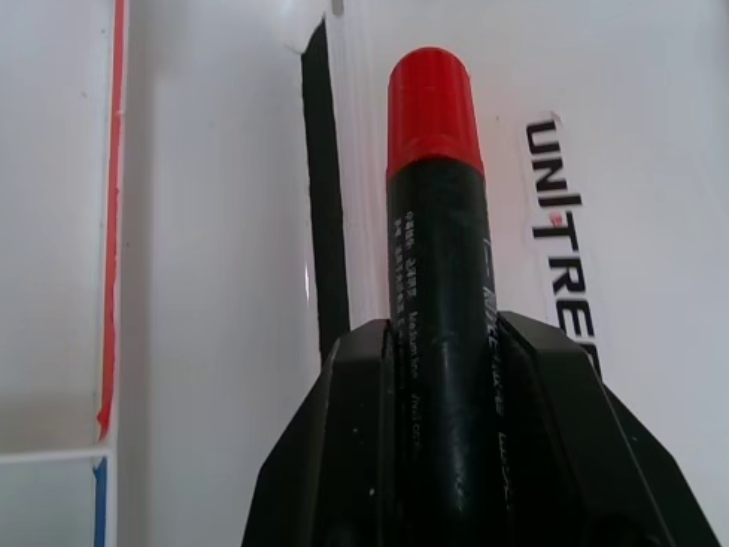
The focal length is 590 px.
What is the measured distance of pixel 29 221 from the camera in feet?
0.40

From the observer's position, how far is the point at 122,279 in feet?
0.42

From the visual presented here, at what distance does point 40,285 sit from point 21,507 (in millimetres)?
42

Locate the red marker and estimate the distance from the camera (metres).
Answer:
[437, 242], 0.100 metres

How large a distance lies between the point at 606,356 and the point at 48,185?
0.384ft

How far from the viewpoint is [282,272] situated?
0.479 ft

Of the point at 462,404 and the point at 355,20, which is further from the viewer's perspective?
the point at 355,20

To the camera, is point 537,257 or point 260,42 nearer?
point 537,257

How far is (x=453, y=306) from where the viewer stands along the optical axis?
9.1cm

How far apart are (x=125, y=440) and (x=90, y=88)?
0.08 m

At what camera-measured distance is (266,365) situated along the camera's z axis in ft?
0.45

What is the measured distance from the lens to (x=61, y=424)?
0.367 feet

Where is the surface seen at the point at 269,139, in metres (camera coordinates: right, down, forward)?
(-0.025, -0.035, 0.158)

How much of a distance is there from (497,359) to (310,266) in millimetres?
72

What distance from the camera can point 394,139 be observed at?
11.8cm

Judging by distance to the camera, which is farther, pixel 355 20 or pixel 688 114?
pixel 355 20

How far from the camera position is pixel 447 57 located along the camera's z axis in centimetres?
12.8

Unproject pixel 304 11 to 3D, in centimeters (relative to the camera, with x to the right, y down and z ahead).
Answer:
(-1.7, -7.5, 17.2)
